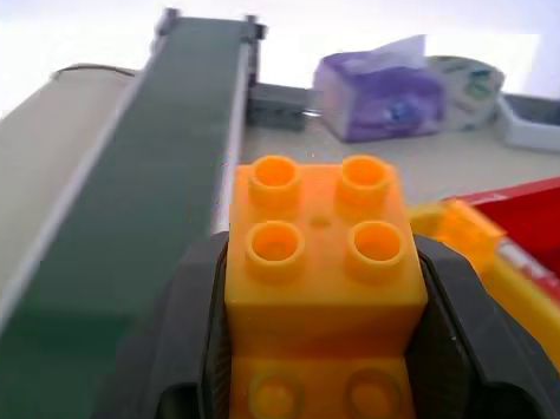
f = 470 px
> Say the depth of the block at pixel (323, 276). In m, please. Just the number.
0.075
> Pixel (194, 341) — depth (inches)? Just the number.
2.4
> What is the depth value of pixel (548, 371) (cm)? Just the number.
6.3
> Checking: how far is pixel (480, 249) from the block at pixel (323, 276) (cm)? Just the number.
18.8
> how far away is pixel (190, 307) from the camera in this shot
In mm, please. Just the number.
68
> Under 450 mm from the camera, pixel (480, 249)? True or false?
true
